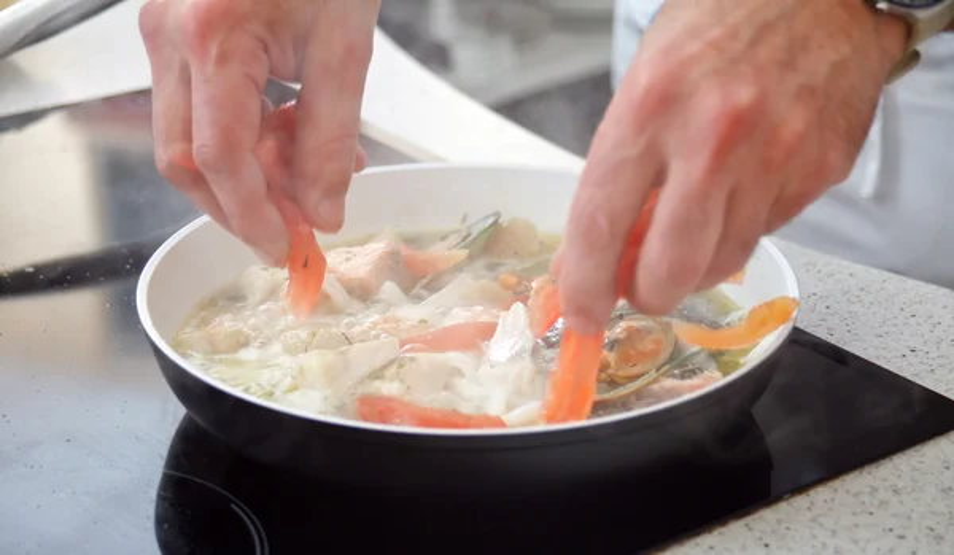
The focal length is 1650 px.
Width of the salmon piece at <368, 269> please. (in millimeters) 25 mm.
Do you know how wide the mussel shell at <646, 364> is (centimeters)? 3.2 cm.
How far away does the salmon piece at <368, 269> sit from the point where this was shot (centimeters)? 73.1 cm.
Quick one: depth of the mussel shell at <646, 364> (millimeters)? 654 mm.
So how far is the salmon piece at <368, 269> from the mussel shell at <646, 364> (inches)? 5.7 in.
